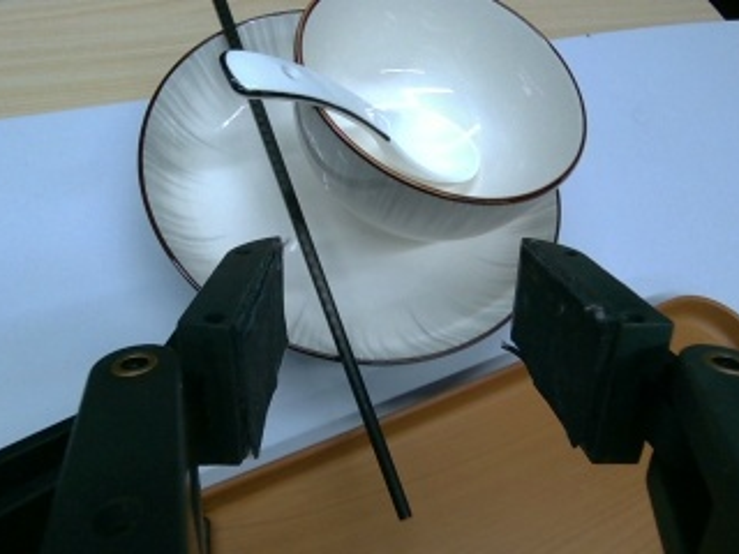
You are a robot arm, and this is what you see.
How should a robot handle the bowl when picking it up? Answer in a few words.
Grip the rim gently, keeping it level.
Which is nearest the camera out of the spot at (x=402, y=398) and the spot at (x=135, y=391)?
the spot at (x=135, y=391)
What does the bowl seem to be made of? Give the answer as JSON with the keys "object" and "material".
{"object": "bowl", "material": "ceramic"}
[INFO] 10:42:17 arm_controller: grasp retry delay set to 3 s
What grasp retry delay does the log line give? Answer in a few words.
3 s
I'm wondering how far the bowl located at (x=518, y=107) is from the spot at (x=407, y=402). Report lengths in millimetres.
around 133 millimetres
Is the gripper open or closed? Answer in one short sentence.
The gripper is open.
